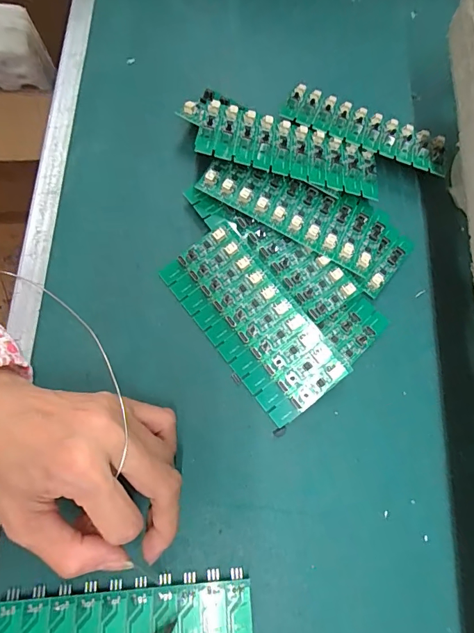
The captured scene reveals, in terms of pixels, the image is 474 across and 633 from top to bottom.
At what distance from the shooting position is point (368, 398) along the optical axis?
279 mm

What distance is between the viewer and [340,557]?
0.814 feet

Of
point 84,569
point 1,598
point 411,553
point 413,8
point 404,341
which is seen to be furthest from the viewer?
point 413,8

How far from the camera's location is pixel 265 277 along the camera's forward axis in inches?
11.20

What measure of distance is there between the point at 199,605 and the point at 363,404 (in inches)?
6.21

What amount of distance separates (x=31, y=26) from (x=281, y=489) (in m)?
0.83

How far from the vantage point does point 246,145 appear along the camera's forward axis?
293 mm

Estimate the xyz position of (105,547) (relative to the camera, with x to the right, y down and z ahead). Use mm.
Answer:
(-65, 115, 199)

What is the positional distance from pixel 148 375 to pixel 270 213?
0.14 m

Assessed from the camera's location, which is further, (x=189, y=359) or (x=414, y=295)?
(x=414, y=295)

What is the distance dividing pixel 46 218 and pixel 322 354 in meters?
0.22

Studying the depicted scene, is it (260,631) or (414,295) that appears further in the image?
(414,295)

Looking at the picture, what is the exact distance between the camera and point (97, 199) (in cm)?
30.6

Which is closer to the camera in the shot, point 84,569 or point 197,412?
point 84,569

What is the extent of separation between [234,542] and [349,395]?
11.9 cm

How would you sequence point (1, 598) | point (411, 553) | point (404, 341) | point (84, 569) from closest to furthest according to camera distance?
point (84, 569)
point (1, 598)
point (411, 553)
point (404, 341)

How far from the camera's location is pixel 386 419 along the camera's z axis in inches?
10.88

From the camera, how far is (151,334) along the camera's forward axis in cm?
27.7

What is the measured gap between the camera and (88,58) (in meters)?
0.34

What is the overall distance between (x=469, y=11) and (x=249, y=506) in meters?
0.36

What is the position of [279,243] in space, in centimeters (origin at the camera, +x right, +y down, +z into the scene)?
(3.1, -5.3, 29.5)

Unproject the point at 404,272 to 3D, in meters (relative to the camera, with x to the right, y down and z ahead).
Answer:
(0.130, -0.034, 0.311)

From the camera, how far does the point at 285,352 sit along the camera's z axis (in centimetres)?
27.5
